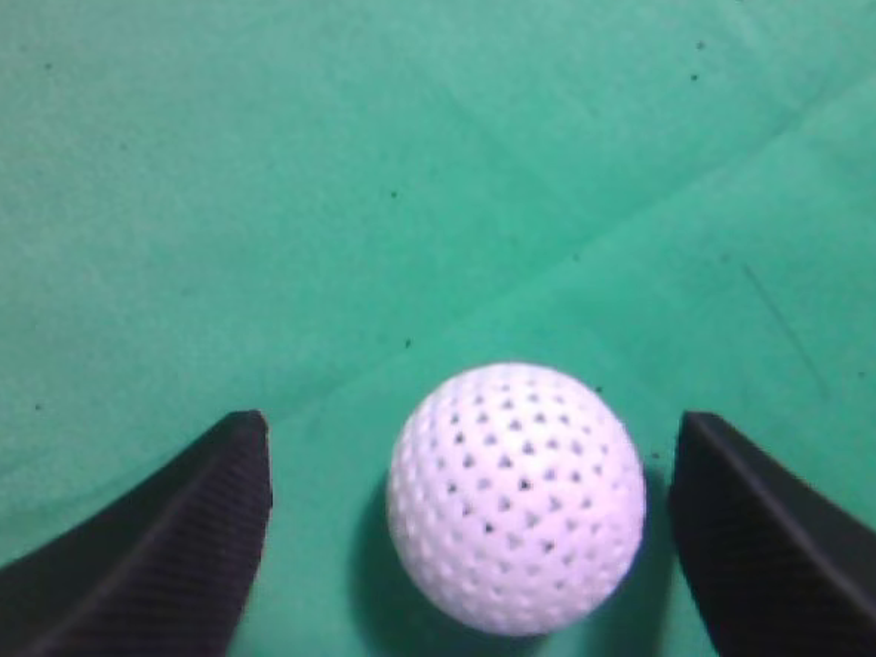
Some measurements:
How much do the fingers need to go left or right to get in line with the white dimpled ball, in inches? Approximately 0.2 inches right.
